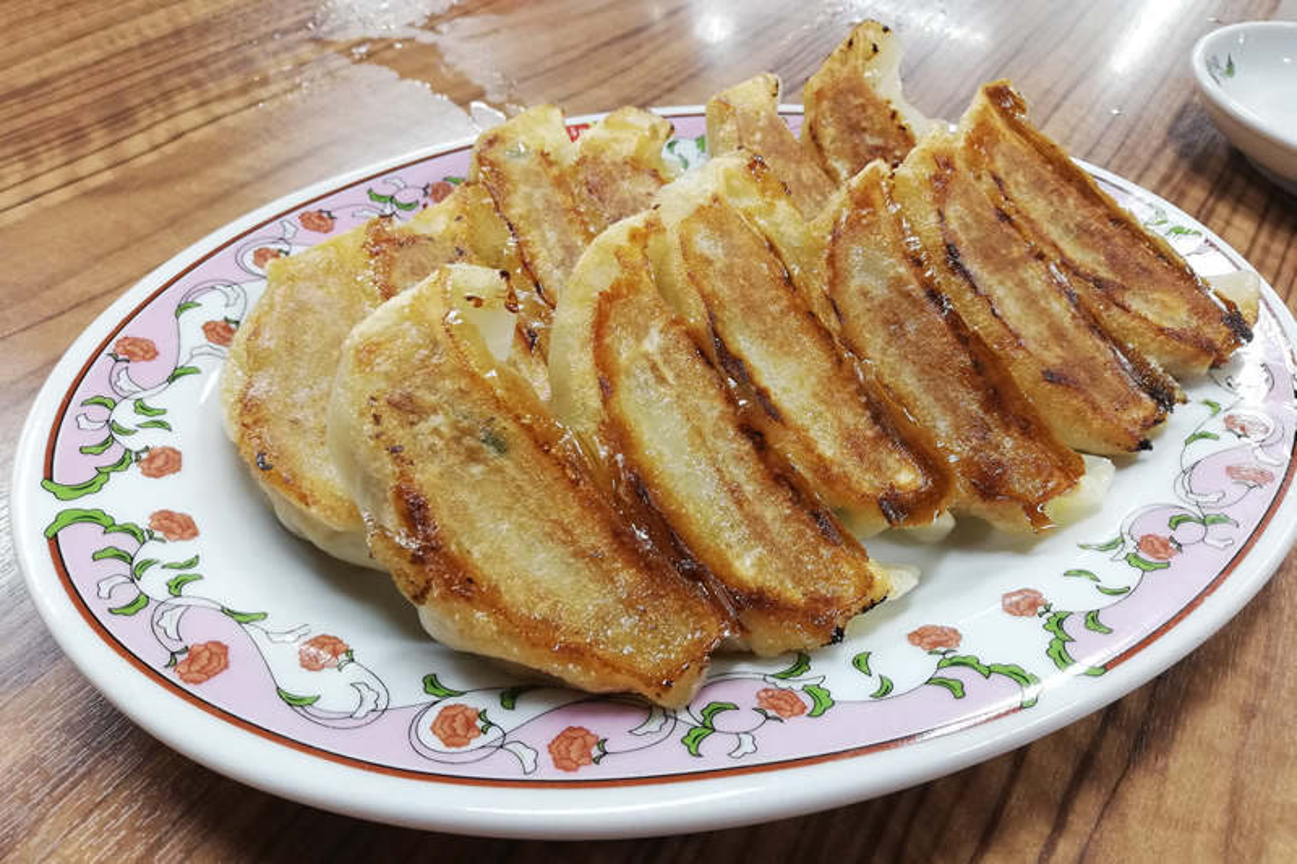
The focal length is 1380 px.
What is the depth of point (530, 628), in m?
0.21
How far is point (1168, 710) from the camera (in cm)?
23.6
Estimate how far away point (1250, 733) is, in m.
0.23
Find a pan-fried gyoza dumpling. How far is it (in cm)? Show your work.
Position in the image: (501, 504)
Endpoints: (362, 323), (670, 705)
Apparent size = sqrt((670 - 362)**2 + (705 - 323)**2) = 491 px
Actual size ~ 7.8 cm
Depth = focal length * actual size / apparent size = 1380 * 7.8 / 491 = 21.9 cm
